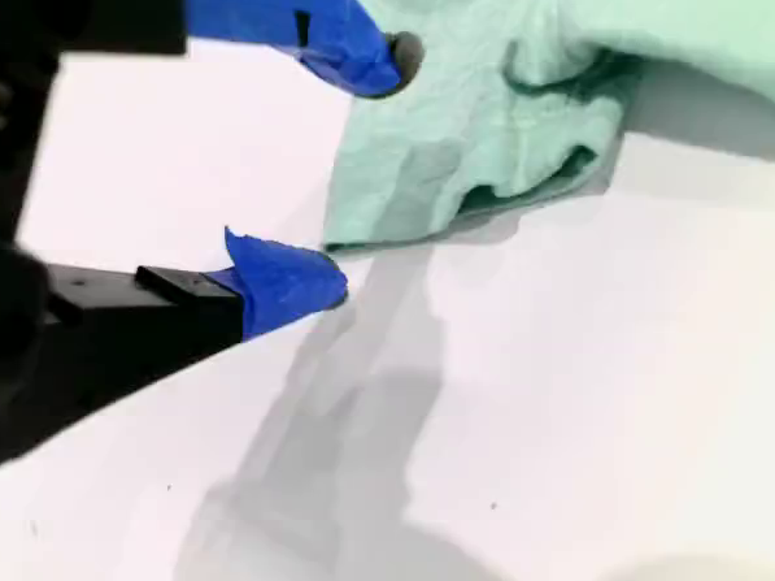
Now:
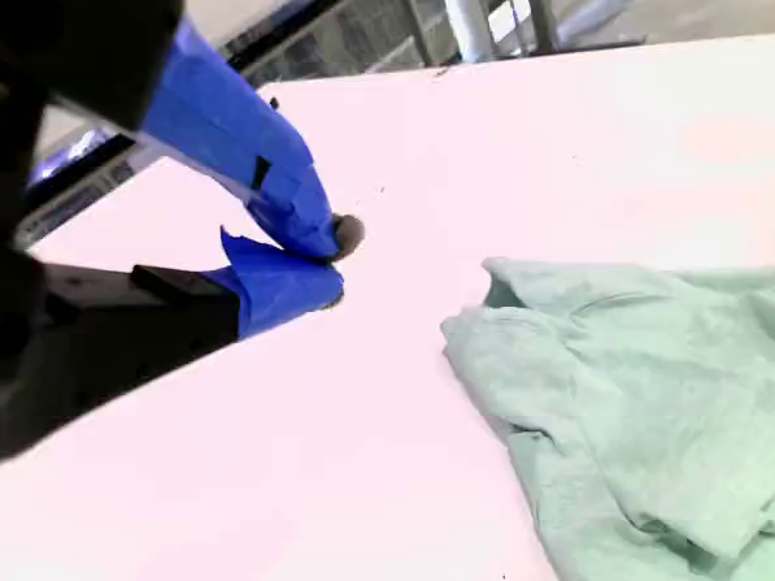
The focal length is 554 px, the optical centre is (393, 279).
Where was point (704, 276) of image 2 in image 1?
out of view
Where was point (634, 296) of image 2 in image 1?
out of view
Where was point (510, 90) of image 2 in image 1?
out of view
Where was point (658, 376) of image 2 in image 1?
out of view
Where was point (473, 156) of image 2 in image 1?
out of view
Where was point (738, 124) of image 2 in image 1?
out of view
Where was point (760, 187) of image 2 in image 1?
out of view
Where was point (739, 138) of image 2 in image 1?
out of view
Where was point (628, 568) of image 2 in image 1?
out of view
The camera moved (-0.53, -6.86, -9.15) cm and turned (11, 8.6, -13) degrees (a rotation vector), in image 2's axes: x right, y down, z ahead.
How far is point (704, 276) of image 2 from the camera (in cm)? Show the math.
Same point in image 1: out of view, so can't triangulate
Estimated depth ≈ 21.8 cm
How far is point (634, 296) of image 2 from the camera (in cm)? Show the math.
Same point in image 1: out of view, so can't triangulate
Estimated depth ≈ 21.9 cm
